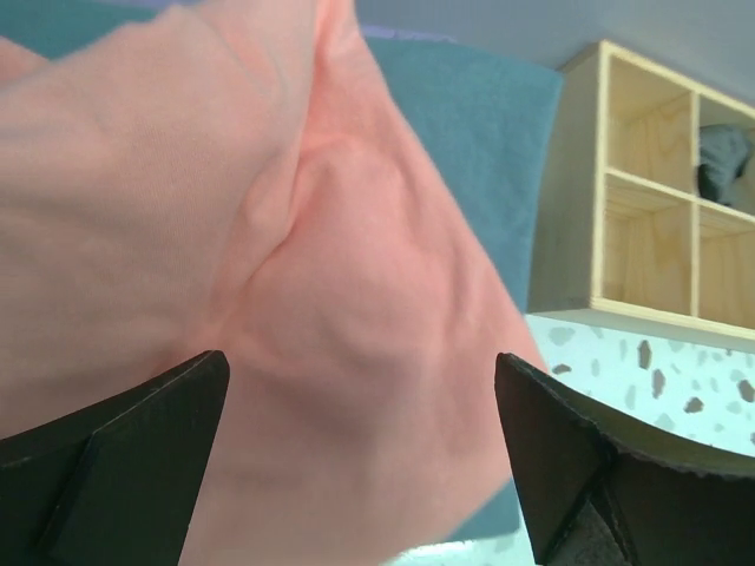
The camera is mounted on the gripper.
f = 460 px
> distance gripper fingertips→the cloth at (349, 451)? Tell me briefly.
Distance from the fingertips to the cloth at (349, 451): 4.9 centimeters.
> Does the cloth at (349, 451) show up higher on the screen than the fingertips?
No.
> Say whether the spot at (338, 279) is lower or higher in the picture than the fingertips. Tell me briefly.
In the picture, the spot at (338, 279) appears higher than the fingertips.
